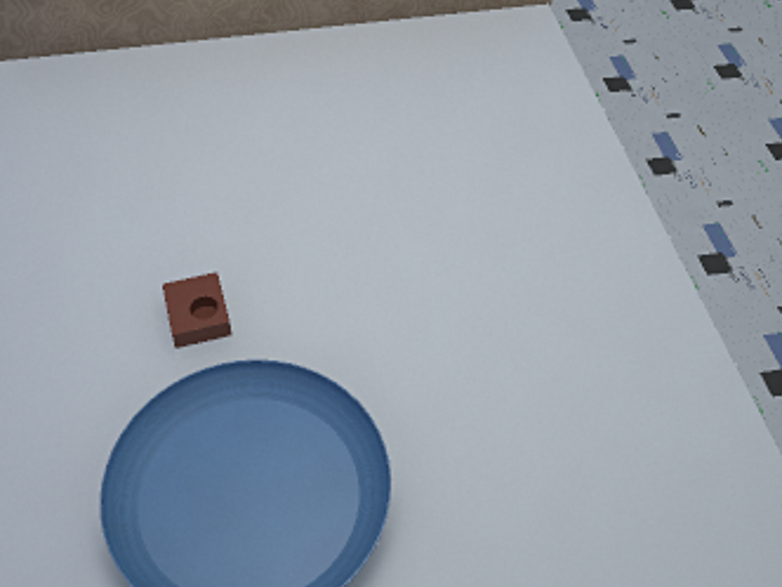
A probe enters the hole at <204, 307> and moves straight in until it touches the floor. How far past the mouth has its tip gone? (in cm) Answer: Approximately 1.7 cm
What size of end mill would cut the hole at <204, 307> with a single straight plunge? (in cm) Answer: Approximately 3.1 cm
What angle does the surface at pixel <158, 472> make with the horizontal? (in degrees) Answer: Approximately 1°
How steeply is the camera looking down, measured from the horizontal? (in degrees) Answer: Approximately 52°
